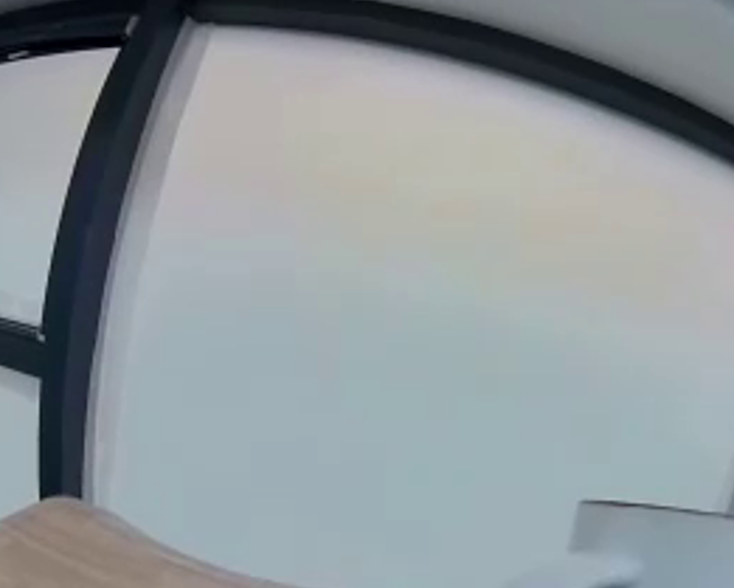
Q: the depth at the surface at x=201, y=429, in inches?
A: 35.0 inches
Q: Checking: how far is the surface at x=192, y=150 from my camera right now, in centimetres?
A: 96.5 centimetres
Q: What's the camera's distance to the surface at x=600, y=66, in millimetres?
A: 799 millimetres
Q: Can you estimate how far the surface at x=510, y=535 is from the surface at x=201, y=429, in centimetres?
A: 70.6 centimetres
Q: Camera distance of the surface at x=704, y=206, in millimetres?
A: 786 millimetres
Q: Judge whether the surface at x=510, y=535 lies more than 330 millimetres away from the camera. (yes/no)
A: Yes
